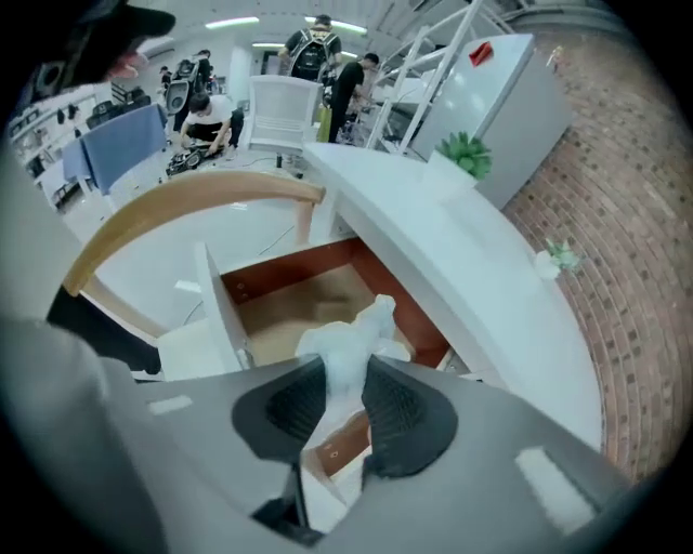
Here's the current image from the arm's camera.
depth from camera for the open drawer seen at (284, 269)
The distance from the camera to the open drawer seen at (284, 269) is 26.7 cm.

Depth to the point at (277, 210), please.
The point at (277, 210) has a depth from the camera of 113.5 cm.

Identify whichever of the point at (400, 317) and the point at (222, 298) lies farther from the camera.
For the point at (400, 317) versus the point at (222, 298), the deeper object is the point at (400, 317).

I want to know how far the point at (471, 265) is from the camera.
The camera sees the point at (471, 265) at a depth of 11.6 cm.

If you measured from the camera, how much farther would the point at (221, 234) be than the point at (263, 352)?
Behind the point at (263, 352), at a greater camera distance, sits the point at (221, 234), by 64.8 cm.

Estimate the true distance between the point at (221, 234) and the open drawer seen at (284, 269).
As the crow flies, the point at (221, 234) to the open drawer seen at (284, 269) is 98.7 cm.

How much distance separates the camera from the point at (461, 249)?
The distance from the camera to the point at (461, 249) comes out to 12.4 cm.

